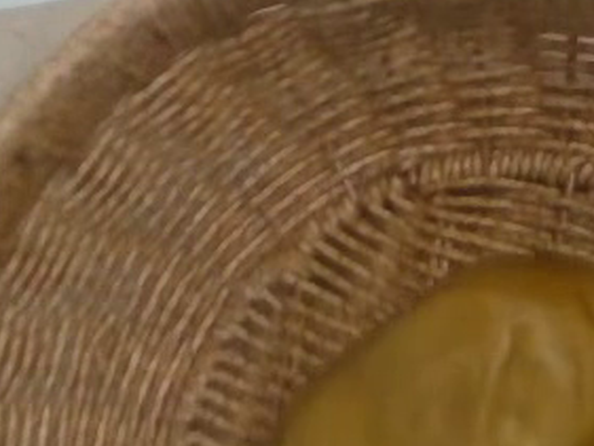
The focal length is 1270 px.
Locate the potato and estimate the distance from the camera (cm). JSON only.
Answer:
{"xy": [470, 417], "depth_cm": 25.1}

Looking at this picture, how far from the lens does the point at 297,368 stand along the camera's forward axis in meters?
0.321

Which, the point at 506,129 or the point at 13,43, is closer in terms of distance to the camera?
the point at 506,129

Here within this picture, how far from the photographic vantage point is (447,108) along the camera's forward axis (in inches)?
12.23

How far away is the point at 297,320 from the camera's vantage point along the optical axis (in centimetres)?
32.2

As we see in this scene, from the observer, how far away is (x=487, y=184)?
12.17 inches

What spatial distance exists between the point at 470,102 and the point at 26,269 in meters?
0.113

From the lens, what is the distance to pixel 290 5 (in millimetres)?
286

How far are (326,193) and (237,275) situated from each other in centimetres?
3.1

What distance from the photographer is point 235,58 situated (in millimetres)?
298

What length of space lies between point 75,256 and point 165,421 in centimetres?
4.9

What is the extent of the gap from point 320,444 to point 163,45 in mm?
95

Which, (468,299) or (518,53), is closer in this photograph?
(468,299)

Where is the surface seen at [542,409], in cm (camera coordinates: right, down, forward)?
(4.8, 3.7, 24.8)

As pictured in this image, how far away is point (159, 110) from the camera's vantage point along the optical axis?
302 mm

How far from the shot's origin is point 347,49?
30.2 cm

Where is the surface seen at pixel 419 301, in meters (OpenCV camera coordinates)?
(0.026, 0.016, 0.265)

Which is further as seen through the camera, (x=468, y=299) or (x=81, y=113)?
(x=81, y=113)
